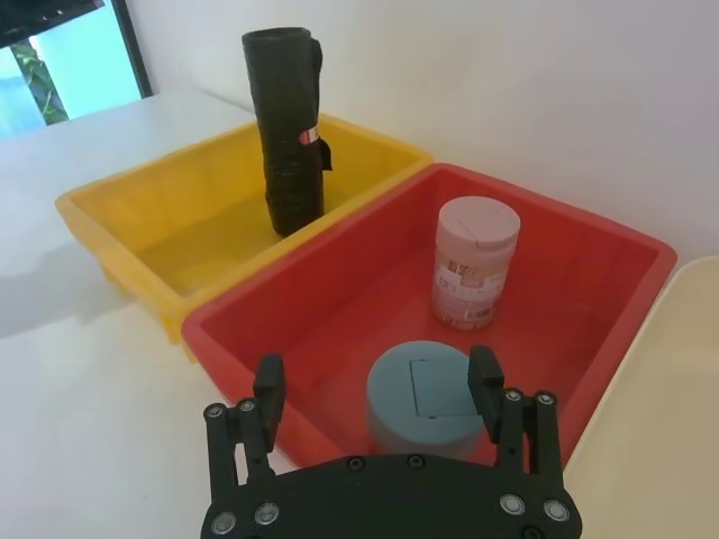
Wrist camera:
Question: grey jar visible?
Answer: Yes

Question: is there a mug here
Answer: No

